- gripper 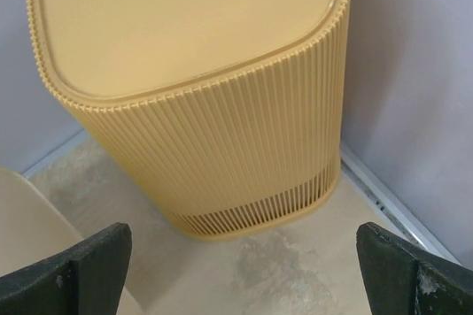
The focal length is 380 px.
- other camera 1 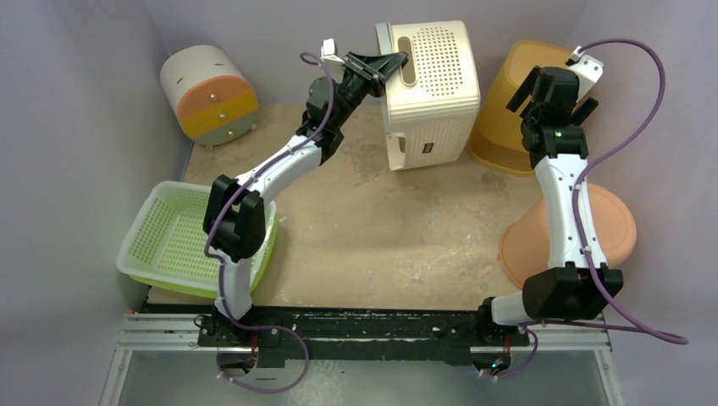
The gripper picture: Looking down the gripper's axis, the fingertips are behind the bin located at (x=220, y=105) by 11 centimetres.
